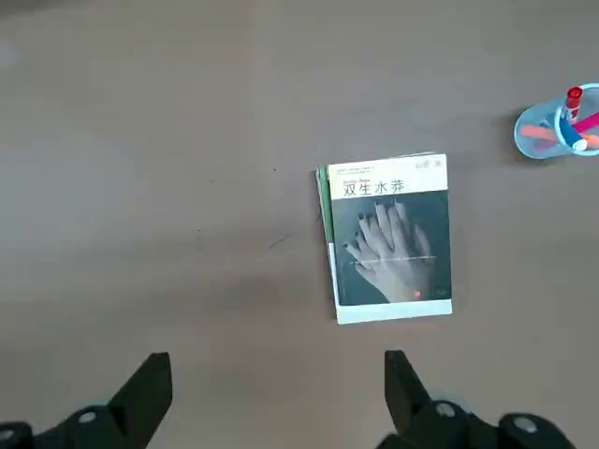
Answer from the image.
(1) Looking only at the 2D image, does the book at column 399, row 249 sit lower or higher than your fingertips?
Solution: The book at column 399, row 249 is higher in the 2D image.
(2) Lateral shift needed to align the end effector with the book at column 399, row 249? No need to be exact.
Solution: My estimate is 0.15 m to the right.
